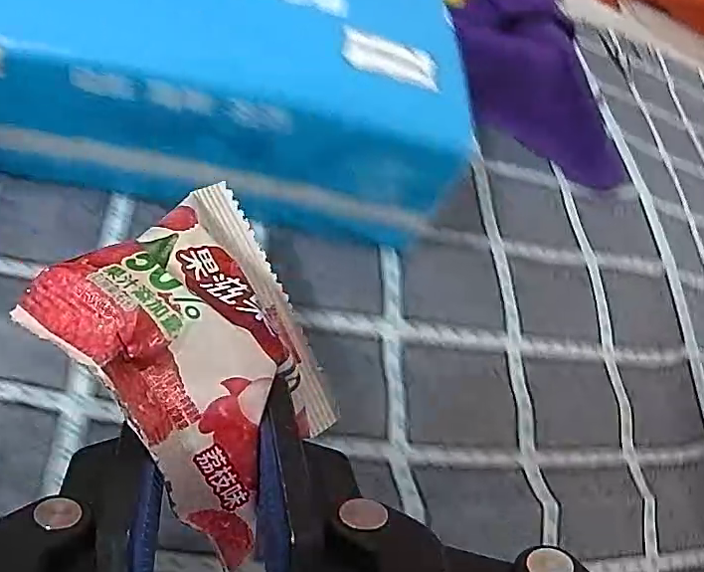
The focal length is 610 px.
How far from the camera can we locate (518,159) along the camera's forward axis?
0.809ft

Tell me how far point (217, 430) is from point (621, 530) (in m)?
0.137

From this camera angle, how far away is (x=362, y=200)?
17.4cm

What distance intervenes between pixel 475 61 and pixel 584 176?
69 millimetres

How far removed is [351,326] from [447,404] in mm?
36

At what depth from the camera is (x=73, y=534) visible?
0.069m

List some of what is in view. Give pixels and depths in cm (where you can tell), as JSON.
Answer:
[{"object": "purple cloth", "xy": [527, 32]}, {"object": "blue tissue pack", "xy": [199, 62], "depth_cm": 13.8}]

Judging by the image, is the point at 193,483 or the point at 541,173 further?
the point at 541,173

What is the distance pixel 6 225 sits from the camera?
15.7 cm

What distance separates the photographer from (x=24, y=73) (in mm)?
131

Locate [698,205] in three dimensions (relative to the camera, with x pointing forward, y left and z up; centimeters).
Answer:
(27.7, -18.1, 3.6)

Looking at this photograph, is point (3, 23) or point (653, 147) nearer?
point (3, 23)

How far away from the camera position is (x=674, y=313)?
226 millimetres

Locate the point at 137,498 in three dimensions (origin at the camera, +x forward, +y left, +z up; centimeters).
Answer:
(8.0, 2.9, -3.1)

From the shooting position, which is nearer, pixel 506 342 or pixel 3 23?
pixel 3 23

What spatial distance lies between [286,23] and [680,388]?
187 millimetres

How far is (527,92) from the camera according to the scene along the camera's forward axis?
23.8 centimetres

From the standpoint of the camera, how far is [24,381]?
136 mm
